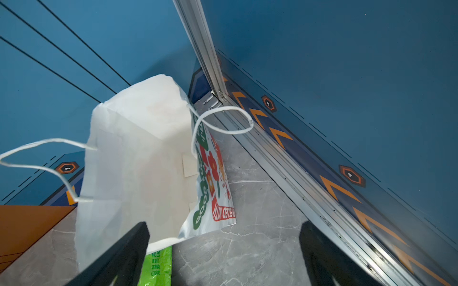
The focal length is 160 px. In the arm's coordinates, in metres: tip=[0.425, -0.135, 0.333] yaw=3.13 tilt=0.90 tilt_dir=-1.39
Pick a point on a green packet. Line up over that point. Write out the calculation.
Green packet: pixel (156, 268)
Going straight down, the gripper lands at: (253, 216)
Offset right in the picture ≈ -0.230 m
Offset up in the picture ≈ -0.105 m
Picture right, in the arm's axes = (cos(yaw), sin(yaw)) = (cos(3.13), sin(3.13)) = (-1.000, 0.012)
Picture up, in the arm's axes = (-sin(yaw), cos(yaw)) = (-0.012, -1.000)
Move = offset right × picture right + offset up × picture up = -0.230 × (-1.000, 0.012) + (-0.105) × (-0.012, -1.000) = (0.231, 0.102) m
New position = tip + move = (0.425, -0.135) + (0.231, 0.102) = (0.656, -0.033) m
Length of the move = √(0.231² + 0.102²) = 0.253 m
Lined up before moving (within 0.02 m)? 0.253 ≥ 0.02, so no
